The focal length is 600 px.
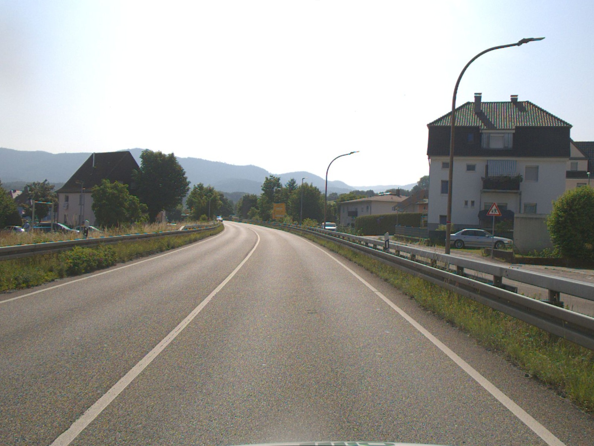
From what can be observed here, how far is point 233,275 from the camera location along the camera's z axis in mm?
17081

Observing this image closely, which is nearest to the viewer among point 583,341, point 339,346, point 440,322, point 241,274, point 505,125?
point 583,341

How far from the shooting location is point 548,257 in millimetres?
32438

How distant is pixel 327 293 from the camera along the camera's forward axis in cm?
1295

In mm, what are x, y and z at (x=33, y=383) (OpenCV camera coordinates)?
(-2508, 1449, 5789)

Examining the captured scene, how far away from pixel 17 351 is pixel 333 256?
1960 centimetres

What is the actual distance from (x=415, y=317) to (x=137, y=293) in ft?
20.4

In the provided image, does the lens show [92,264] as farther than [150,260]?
No

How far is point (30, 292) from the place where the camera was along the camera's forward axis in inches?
512

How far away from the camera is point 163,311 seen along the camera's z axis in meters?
10.3

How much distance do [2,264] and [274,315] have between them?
7664 millimetres

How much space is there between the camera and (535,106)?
56297 millimetres

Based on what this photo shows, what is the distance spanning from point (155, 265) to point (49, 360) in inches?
546

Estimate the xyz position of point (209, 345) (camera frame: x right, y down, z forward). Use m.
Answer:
(-1.09, 1.46, 7.54)

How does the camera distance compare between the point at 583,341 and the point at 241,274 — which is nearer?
the point at 583,341

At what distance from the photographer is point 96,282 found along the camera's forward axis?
49.5 feet

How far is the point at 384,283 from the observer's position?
15.3 m

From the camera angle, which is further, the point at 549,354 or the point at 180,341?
the point at 180,341

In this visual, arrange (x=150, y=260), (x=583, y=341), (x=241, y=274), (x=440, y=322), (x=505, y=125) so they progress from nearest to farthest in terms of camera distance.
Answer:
(x=583, y=341)
(x=440, y=322)
(x=241, y=274)
(x=150, y=260)
(x=505, y=125)

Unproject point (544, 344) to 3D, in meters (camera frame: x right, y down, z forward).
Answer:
(2.64, 1.23, 6.33)

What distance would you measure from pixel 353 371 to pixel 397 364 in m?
0.57

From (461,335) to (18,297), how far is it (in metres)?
8.62

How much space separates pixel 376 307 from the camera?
10960mm
